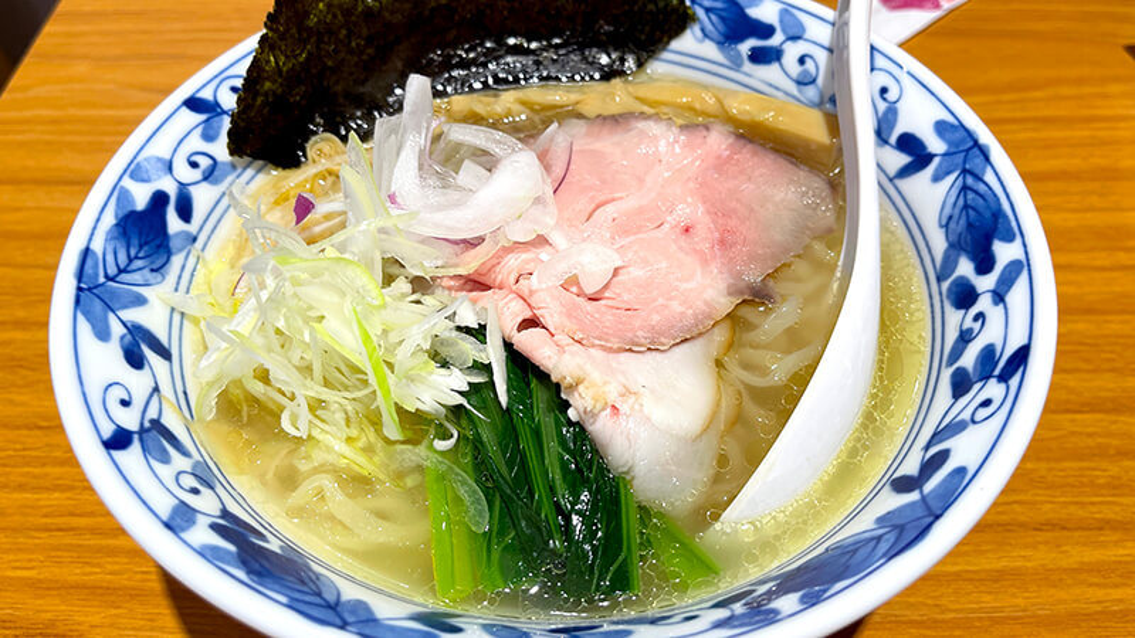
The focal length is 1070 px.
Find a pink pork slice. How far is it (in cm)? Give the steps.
Pixel: (657, 287)
Edge pixels: (603, 454), (702, 125)
Size in pixels = √((702 - 603)² + (454 - 125)²) = 344 px
Real size ≈ 7.2 cm
Depth = focal length · real size / size in pixels = 1070 · 7.2 / 344 = 22.4 cm
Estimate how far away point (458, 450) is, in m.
0.207
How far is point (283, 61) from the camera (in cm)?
22.9
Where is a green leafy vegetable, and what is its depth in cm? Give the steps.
Pixel: (549, 502)
Edge pixels: (456, 420), (688, 587)
Size in pixels = √((688 - 456)² + (587 - 420)²) = 286 px
Real size ≈ 5.3 cm
Depth = focal length · real size / size in pixels = 1070 · 5.3 / 286 = 19.8 cm
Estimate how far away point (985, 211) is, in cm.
21.0
